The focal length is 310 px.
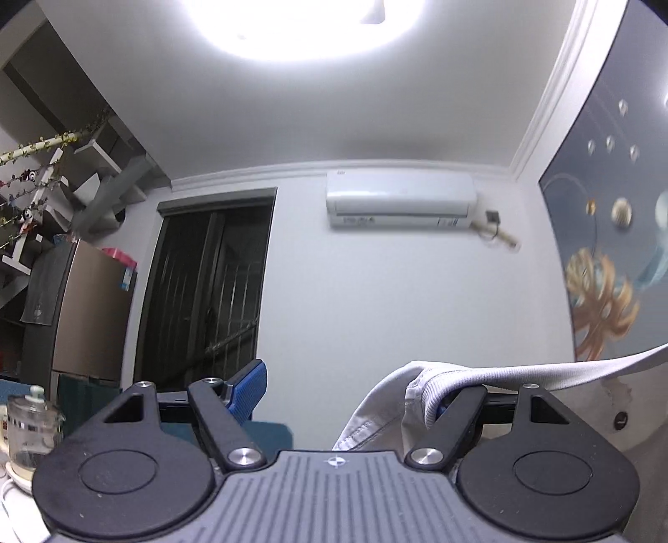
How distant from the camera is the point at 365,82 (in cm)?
119.6

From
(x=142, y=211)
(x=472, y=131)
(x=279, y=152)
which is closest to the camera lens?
(x=472, y=131)

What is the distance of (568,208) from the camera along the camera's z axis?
3.653ft

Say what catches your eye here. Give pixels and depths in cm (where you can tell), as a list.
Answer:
- dark barred door (209, 284): 181.4 cm
- fridge (92, 313): 137.1 cm
- glass jar (29, 430)
- air conditioner (401, 201): 148.9 cm
- white garment (422, 393)

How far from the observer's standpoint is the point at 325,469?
56mm

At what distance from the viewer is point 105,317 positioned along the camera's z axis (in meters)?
1.48

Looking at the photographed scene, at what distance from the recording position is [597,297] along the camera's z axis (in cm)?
91.8

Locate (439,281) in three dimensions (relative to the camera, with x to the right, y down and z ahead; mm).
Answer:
(529, -48, 1534)

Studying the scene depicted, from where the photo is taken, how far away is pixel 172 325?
1.75 meters

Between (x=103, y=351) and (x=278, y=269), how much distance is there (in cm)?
118.3

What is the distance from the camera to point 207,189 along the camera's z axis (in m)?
1.91

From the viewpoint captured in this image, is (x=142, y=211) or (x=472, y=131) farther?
(x=142, y=211)

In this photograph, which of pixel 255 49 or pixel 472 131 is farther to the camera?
pixel 472 131

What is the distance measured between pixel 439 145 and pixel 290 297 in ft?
3.91

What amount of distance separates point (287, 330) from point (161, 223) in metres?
1.34

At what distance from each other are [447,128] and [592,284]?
42.21 inches

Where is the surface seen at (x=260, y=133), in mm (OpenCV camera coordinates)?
(-417, -871, 1531)

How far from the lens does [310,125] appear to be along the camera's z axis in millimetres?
1486
